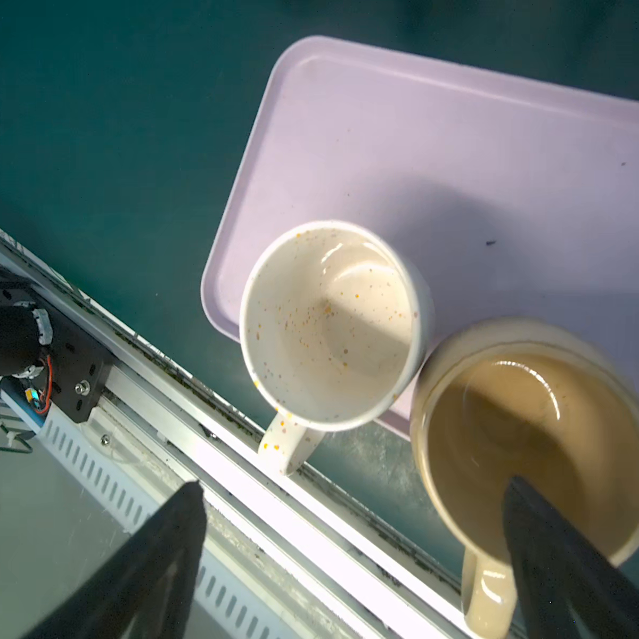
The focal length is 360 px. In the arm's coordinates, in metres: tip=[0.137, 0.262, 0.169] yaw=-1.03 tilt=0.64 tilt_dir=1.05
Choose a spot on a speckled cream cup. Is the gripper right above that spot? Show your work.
Speckled cream cup: at (337, 311)
Where the gripper would land: (419, 393)
Gap right in the image ≈ -0.054 m
Gap up in the image ≈ 0.052 m
Image right, in the arm's axes = (cos(yaw), sin(yaw)) = (cos(-1.03), sin(-1.03)) = (0.515, -0.857)
Image up, in the arm's axes = (-sin(yaw), cos(yaw)) = (0.857, 0.515)
Move = gap right * image right + gap up * image up = -0.054 * (0.515, -0.857) + 0.052 * (0.857, 0.515) = (0.017, 0.073) m
Target = tip + move = (0.137, 0.262) + (0.017, 0.073) = (0.154, 0.335) m
Distance to move = sqrt(0.017^2 + 0.073^2) = 0.075 m
Lined up (within 0.02 m)? 0.075 >= 0.02, so no
